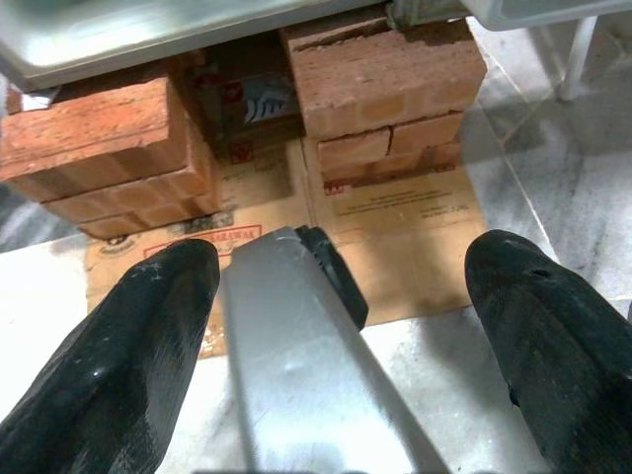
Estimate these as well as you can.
Depth to the surface at (52,210), please.
A: 28.1 cm
B: 14.9 cm
C: 53.1 cm
D: 7.9 cm
C
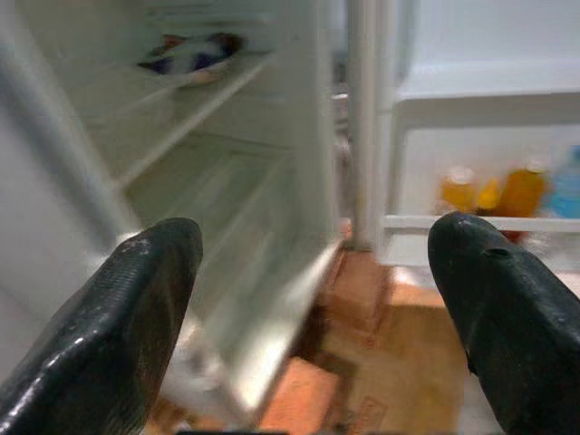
Depth to the surface at (474,177), please.
A: 60.3 cm
B: 16.5 cm
C: 31.6 cm
A
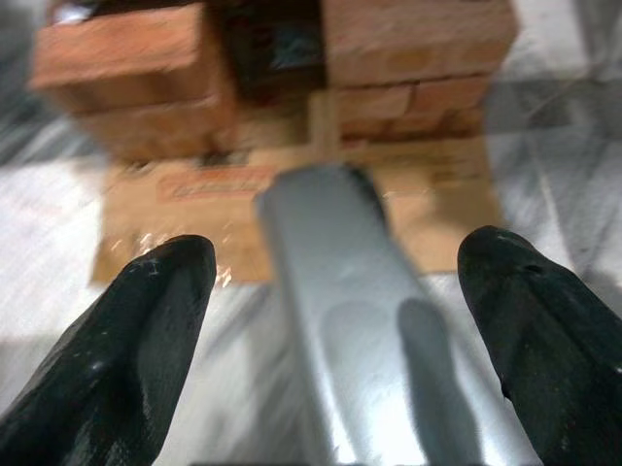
Depth to the surface at (270,436), please.
A: 89.6 cm
B: 49.1 cm
B
